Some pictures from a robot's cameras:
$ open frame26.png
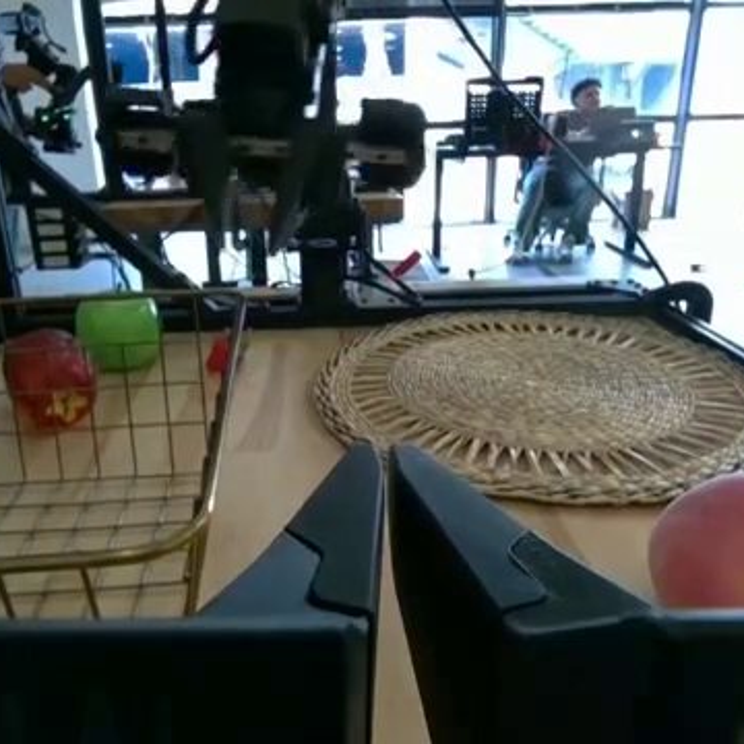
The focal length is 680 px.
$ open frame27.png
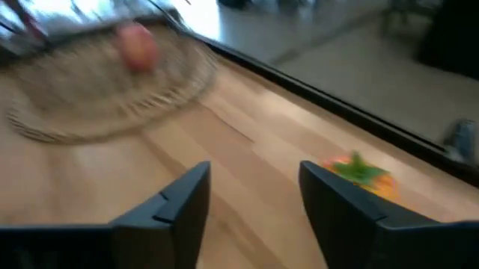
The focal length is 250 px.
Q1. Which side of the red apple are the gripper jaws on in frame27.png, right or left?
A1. right

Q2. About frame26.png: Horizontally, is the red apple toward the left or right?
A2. right

